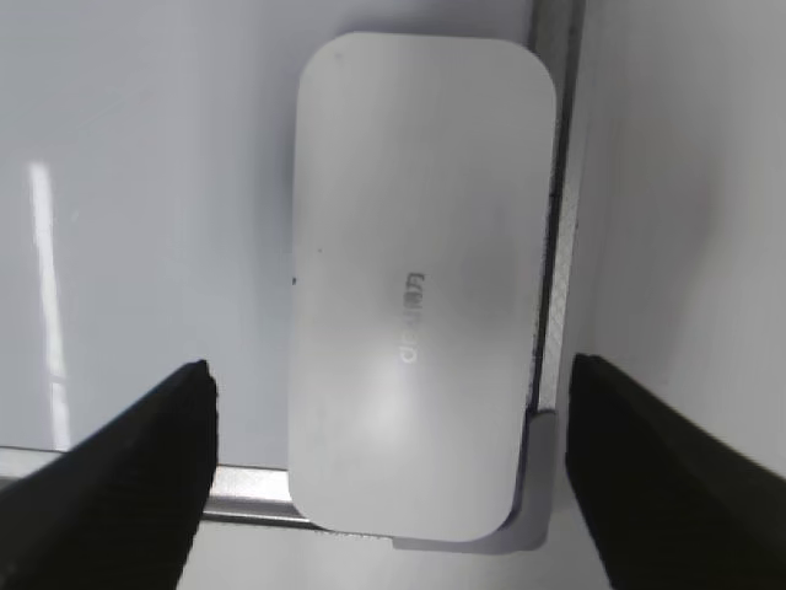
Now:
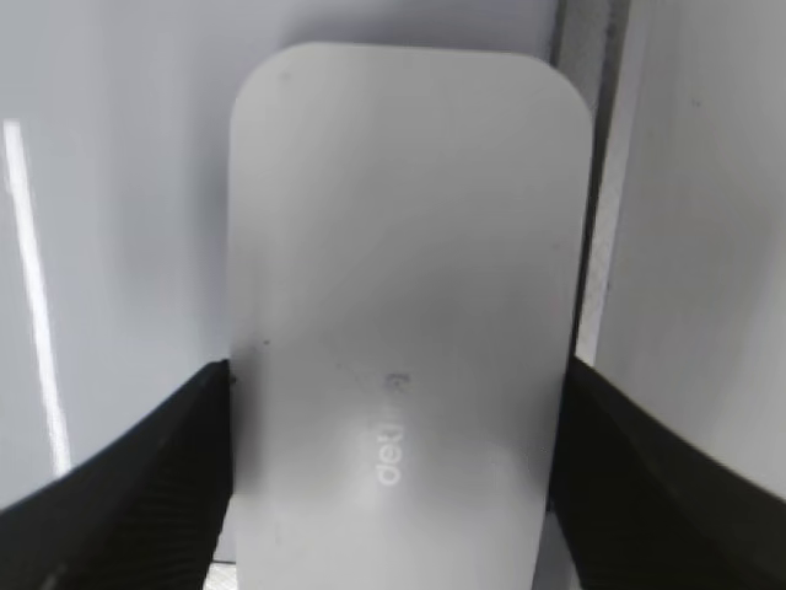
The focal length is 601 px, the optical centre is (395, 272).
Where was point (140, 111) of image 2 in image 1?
[221, 99]
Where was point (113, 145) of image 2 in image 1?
[200, 126]
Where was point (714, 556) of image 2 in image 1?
on the gripper
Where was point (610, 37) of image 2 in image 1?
[572, 35]
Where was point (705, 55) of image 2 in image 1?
[645, 48]
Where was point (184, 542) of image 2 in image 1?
on the gripper
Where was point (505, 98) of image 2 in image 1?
[490, 68]
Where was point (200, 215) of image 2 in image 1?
[264, 179]
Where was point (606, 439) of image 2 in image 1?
on the gripper
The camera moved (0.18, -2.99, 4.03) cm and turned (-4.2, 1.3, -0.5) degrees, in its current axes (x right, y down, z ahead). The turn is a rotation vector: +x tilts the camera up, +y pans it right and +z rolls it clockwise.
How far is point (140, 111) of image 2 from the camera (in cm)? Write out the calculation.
Match in image 1: (221, 99)
Lens distortion: small
Without the rotation = (221, 99) rotated by (4.2, -1.3, 0.5) degrees = (203, 47)
Shift in y = 47 - 111 = -64 px
Pixels from centre = 47 - 272 = -225 px
Depth = (focal length * move down - pixels from centre * move ahead) / shift = (601 * (-2.99) - (-225) * 4.03) / (-64) = (-1796.99 - (-906.75)) / (-64) = -890.24 / (-64) = 13.9 cm
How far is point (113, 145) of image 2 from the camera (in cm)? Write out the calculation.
Match in image 1: (200, 126)
Lens distortion: small
Without the rotation = (200, 126) rotated by (4.2, -1.3, 0.5) degrees = (182, 75)
Shift in y = 75 - 145 = -70 px
Pixels from centre = 75 - 272 = -197 px
Depth = (focal length * move down - pixels from centre * move ahead) / shift = (601 * (-2.99) - (-197) * 4.03) / (-70) = (-1796.99 - (-793.91)) / (-70) = -1003.08 / (-70) = 14.3 cm
